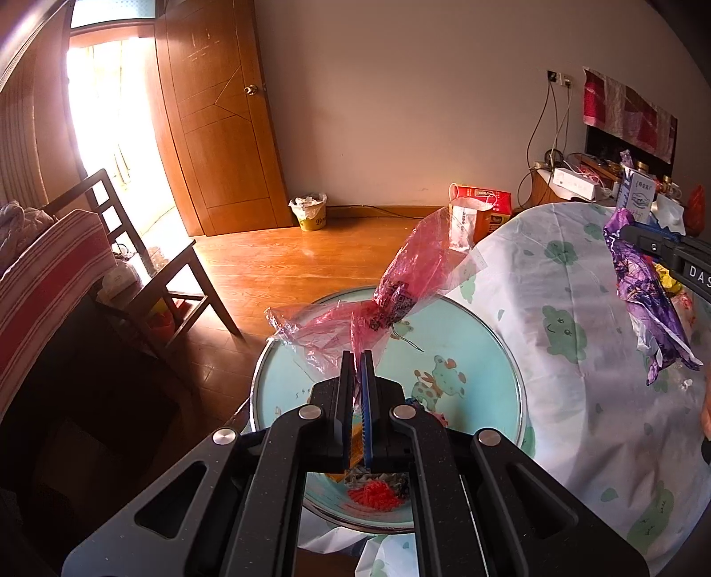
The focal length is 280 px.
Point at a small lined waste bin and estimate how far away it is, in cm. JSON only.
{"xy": [309, 209], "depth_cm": 161.6}
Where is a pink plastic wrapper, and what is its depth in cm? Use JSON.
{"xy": [438, 257], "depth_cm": 14.3}
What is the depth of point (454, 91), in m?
1.14
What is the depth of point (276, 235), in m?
1.73
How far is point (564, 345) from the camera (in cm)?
17.1
